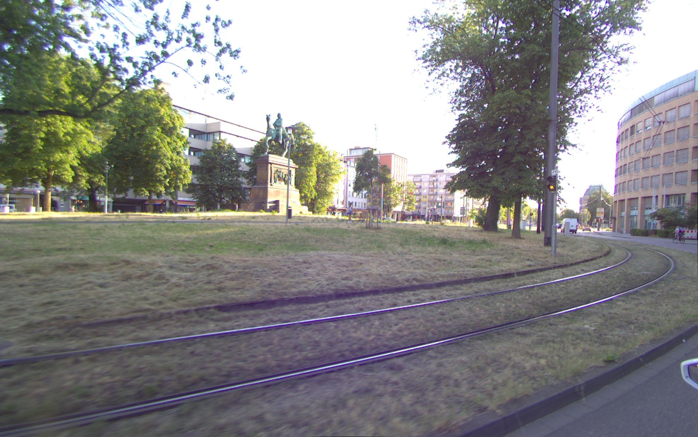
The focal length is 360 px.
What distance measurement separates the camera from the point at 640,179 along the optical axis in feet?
222

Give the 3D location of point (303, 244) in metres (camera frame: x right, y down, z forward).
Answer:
(-1.48, 0.69, 10.96)

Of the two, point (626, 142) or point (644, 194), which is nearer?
point (644, 194)

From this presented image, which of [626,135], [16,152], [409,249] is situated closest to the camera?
[409,249]

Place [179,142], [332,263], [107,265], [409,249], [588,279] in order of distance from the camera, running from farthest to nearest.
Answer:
[179,142], [409,249], [588,279], [332,263], [107,265]

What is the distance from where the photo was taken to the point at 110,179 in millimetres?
40632

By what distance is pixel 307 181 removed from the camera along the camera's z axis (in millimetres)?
57767

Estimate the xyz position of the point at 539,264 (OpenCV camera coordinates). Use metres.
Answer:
(5.60, 1.25, 10.65)

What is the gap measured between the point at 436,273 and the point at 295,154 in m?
54.4

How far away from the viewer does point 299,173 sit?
2254 inches

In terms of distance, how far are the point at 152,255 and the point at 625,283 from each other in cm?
1092

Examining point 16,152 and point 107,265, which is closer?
point 107,265

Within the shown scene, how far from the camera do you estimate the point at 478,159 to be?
68.8 feet

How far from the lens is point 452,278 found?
8018mm

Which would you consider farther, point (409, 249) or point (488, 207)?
point (488, 207)

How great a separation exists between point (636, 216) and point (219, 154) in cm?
7813

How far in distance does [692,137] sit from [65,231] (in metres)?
78.5

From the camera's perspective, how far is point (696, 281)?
29.4 ft

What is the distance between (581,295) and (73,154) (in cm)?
4604

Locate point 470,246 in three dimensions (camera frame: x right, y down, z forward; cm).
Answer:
(441, 89, 1330)

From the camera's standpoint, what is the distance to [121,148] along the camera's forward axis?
40.7m

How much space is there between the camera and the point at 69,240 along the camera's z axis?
30.9 feet

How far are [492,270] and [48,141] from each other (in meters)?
39.4
